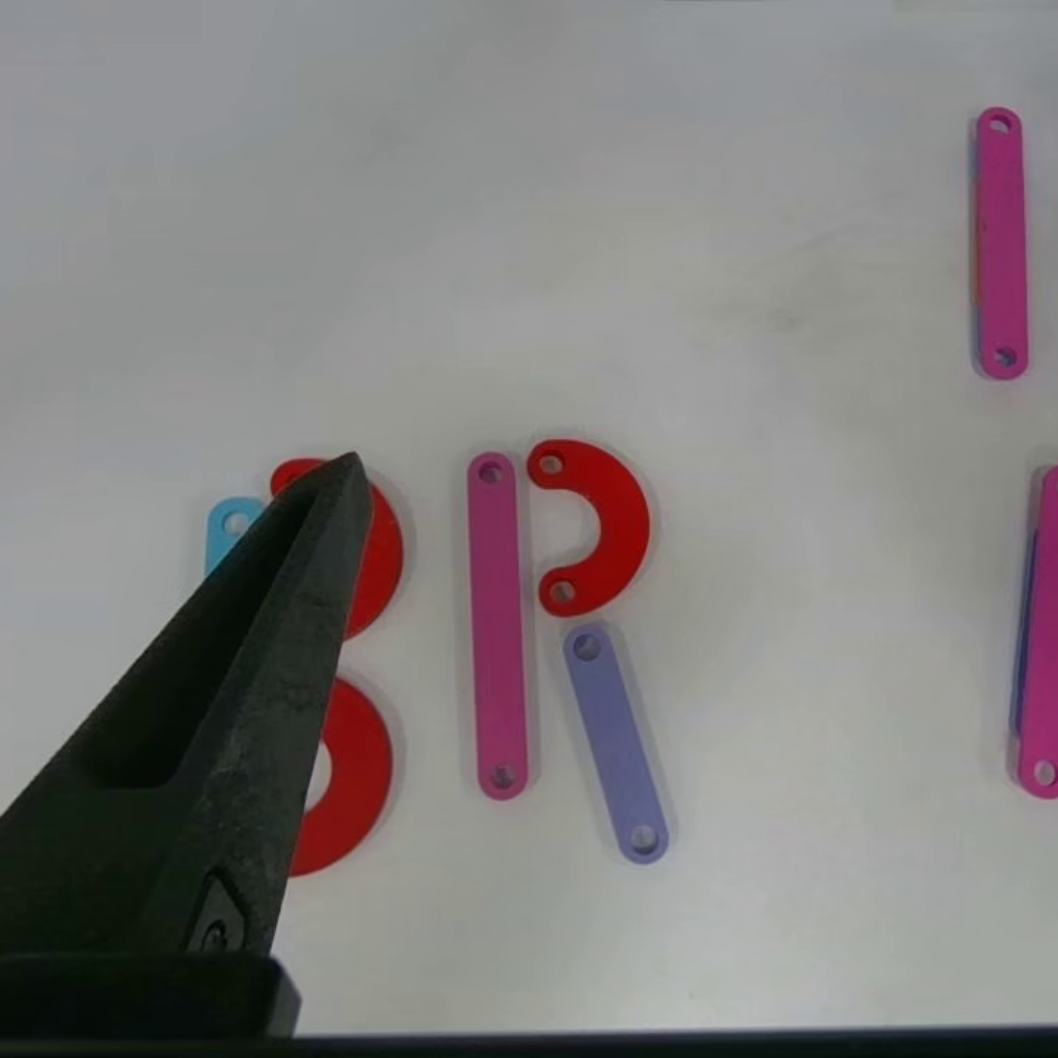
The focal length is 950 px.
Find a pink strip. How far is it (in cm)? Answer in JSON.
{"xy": [498, 641], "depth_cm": 35.0}
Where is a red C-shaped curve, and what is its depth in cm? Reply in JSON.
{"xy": [570, 465], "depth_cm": 37.2}
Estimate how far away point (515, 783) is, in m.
0.339
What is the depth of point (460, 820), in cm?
33.7
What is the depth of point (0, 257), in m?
0.382
